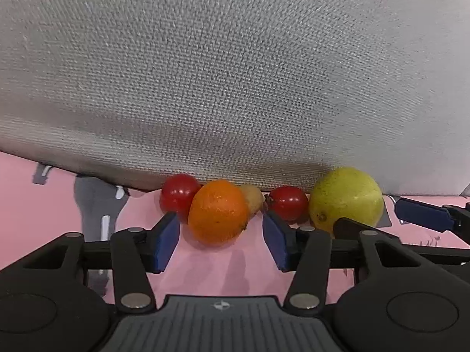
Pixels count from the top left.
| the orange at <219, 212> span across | 4.3 centimetres. |
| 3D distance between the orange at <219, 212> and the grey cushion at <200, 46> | 10.5 centimetres. |
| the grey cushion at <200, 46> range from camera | 16.7 centimetres. |
